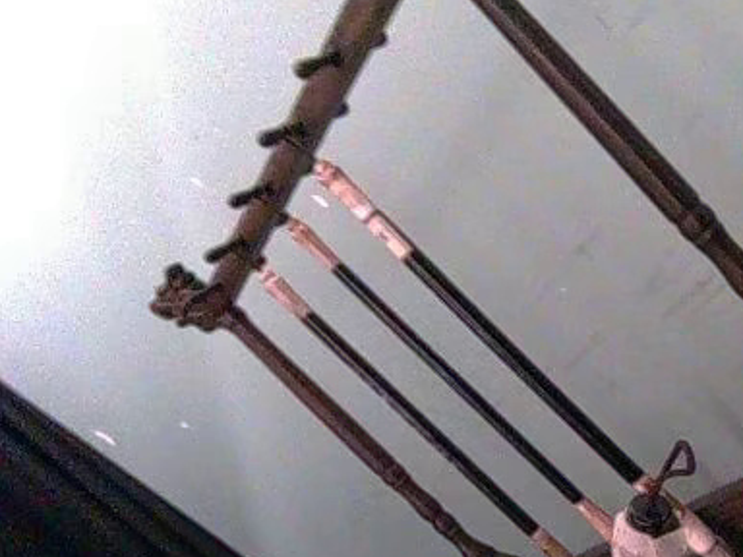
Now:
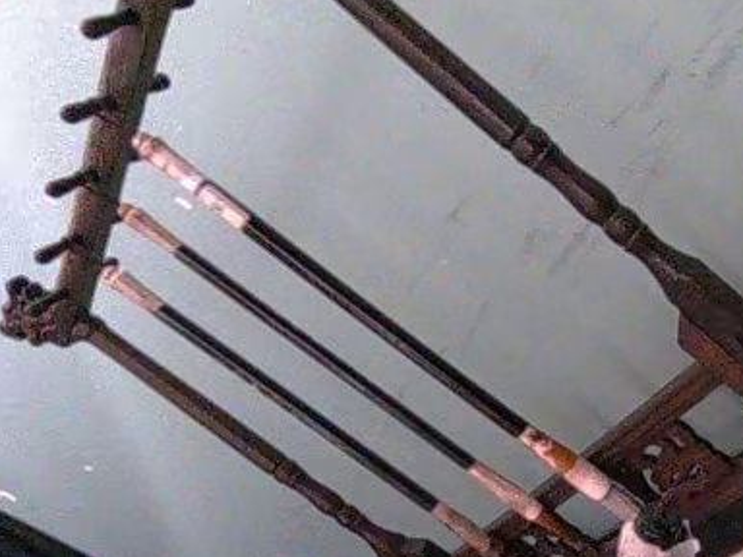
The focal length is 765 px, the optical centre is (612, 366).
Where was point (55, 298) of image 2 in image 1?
[209, 291]
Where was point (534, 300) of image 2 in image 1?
[646, 337]
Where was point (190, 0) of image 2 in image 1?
[384, 40]
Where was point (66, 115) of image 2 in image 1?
[263, 140]
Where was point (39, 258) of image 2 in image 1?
[207, 257]
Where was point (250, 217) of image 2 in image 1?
[413, 250]
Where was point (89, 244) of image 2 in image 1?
[250, 247]
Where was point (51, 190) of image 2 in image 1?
[232, 202]
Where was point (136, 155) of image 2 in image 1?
[309, 173]
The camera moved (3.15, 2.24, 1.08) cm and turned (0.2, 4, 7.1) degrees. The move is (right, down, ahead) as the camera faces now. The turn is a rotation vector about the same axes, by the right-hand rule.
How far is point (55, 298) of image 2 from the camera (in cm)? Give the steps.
Match in image 1: (209, 291)
Lens distortion: too large to triangulate
Estimated depth: about 36.6 cm
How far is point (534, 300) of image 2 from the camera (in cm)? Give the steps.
Match in image 1: (646, 337)
Lens distortion: small
With the camera's turn undone = (646, 337) rotated by (-0.2, -4, -7.1) degrees = (589, 339)
Disparity in x = 589 - 534 = 55 px
Pixels from centre = 589 - 612 = -23 px
Depth = (focal length * move right - pixels from centre * move ahead) / disparity = (765 * 3.15 - (-23) * 1.08) / 55 = (2409.75 - (-24.84)) / 55 = 2434.59 / 55 = 44.3 cm
